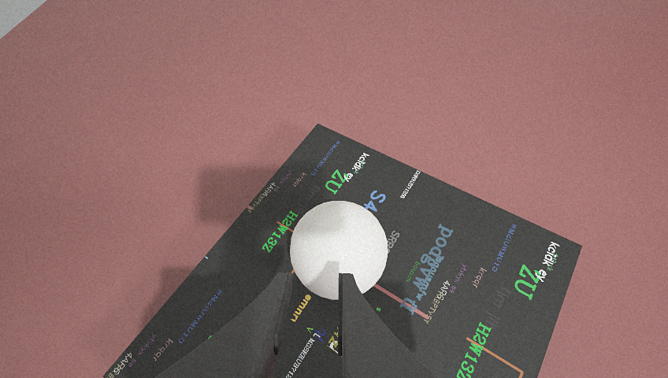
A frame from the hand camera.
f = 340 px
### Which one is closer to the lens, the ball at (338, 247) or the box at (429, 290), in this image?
the ball

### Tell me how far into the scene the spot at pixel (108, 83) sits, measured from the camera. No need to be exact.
29 cm

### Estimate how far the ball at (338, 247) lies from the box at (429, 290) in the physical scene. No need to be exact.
6 cm

